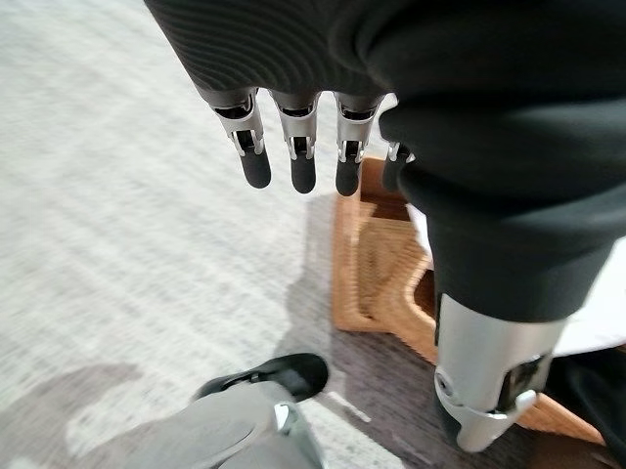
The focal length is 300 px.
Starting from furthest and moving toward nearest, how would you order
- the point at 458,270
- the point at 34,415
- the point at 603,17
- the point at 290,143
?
1. the point at 34,415
2. the point at 290,143
3. the point at 458,270
4. the point at 603,17

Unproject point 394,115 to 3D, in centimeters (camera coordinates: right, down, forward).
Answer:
(1.5, -2.7, 6.1)

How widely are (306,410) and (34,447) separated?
0.36 meters

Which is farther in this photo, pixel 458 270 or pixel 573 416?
pixel 573 416

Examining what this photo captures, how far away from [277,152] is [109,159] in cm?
29.6

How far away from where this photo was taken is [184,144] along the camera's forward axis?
573 millimetres

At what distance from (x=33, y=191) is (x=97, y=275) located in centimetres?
18.2

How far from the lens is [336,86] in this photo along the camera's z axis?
0.08 meters

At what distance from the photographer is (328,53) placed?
70 mm

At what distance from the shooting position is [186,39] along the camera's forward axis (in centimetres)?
7.4

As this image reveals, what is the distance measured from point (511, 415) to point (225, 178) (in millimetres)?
572

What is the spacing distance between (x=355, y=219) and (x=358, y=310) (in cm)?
14.1

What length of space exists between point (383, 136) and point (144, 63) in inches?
29.36

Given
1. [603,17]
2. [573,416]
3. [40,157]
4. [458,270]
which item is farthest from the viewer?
[40,157]

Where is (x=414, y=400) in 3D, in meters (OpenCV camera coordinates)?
(0.154, 0.243, 0.499)

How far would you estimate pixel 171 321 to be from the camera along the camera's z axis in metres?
0.47

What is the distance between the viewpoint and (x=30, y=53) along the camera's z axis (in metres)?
0.56

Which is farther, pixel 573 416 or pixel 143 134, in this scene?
pixel 143 134

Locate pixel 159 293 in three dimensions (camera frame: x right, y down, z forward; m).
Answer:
(-0.253, 0.065, 0.479)

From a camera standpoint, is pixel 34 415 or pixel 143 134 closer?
pixel 34 415

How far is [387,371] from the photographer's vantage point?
50.7 centimetres

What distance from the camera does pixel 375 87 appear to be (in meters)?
0.08

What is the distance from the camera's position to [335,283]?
515mm
